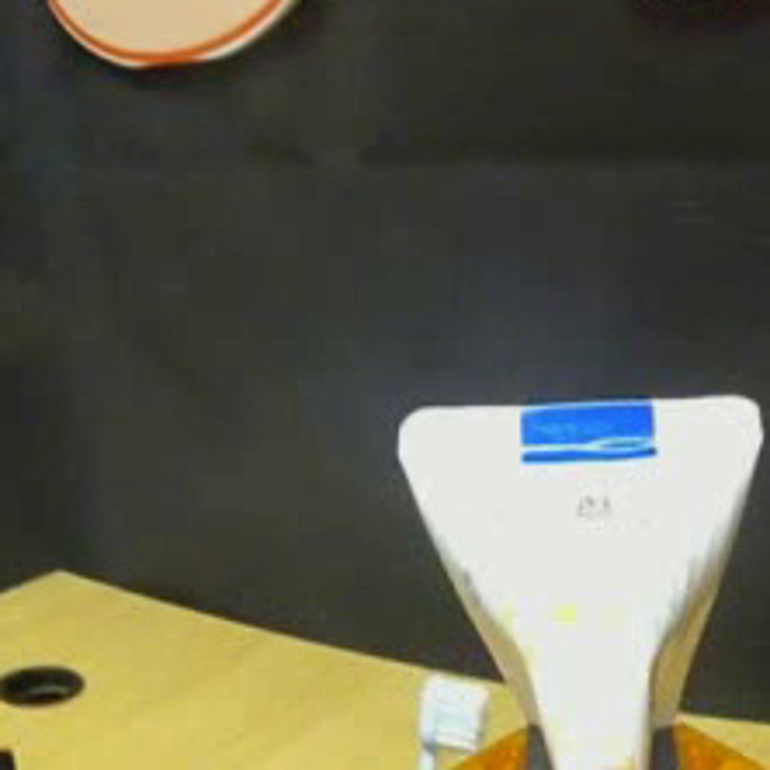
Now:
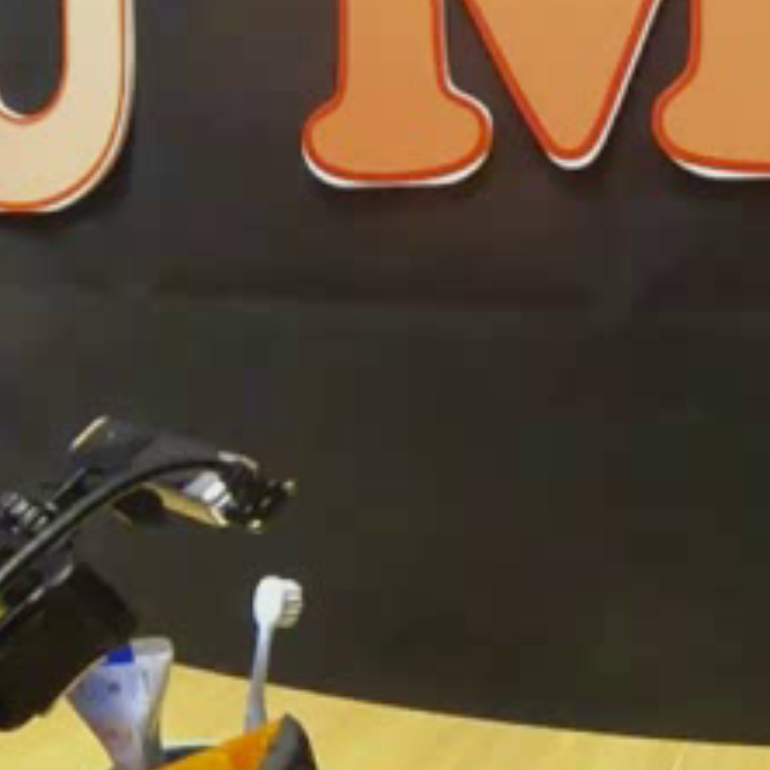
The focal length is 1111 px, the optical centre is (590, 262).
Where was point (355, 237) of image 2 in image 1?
[683, 72]
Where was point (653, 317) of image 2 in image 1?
out of view
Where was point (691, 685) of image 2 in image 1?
out of view
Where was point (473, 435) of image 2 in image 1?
out of view
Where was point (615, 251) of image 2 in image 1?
out of view
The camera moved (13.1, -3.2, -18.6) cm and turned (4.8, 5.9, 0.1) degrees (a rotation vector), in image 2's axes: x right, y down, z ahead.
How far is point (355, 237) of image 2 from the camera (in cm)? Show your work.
Same point in image 1: (683, 72)
Lens distortion: too large to triangulate
Depth by eye: about 62.5 cm
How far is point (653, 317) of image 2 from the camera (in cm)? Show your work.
Same point in image 1: out of view, so can't triangulate
Depth by eye: about 56.9 cm
